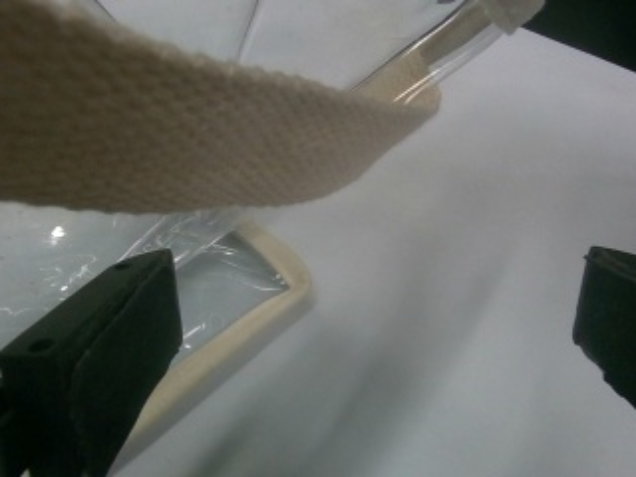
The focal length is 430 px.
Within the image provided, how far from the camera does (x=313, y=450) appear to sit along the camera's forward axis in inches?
5.56

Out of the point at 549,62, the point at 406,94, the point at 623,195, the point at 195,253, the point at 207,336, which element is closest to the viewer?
the point at 406,94

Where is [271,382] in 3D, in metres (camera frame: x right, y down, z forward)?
(-0.017, 0.052, 0.155)

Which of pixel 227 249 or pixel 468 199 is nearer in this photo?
pixel 227 249

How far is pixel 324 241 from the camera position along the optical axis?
0.688 feet

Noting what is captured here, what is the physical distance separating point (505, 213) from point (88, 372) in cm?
24.1

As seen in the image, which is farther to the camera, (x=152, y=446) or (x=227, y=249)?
(x=227, y=249)

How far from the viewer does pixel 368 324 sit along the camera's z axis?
180 millimetres

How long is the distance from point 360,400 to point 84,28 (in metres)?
0.147

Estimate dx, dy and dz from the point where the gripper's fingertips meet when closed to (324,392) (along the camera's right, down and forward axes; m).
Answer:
(-0.011, 0.048, 0.043)

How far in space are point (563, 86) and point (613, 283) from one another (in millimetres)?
414

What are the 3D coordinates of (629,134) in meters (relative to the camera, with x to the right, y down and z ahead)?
(0.274, -0.092, 0.367)

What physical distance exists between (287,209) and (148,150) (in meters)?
0.173

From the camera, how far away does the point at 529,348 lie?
0.613 ft

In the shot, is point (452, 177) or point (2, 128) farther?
point (452, 177)

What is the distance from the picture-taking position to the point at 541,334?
0.193 metres

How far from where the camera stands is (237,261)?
0.602 ft

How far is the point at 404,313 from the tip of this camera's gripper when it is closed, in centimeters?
8.3

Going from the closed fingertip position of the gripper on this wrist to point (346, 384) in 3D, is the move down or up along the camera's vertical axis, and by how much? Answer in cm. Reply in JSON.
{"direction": "down", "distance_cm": 4.7}

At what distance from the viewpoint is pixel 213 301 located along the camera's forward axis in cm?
17.0

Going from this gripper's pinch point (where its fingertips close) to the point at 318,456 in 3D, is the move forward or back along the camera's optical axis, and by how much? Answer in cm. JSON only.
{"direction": "forward", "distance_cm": 2.7}

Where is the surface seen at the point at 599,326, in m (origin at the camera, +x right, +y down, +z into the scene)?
(0.055, 0.017, 0.081)

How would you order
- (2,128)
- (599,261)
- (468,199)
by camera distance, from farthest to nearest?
(468,199)
(599,261)
(2,128)

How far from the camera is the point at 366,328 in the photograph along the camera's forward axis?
17.8 cm

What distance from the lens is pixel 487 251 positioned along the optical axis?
0.226 metres

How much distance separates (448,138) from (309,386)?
212 mm

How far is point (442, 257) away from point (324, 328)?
7.8 centimetres
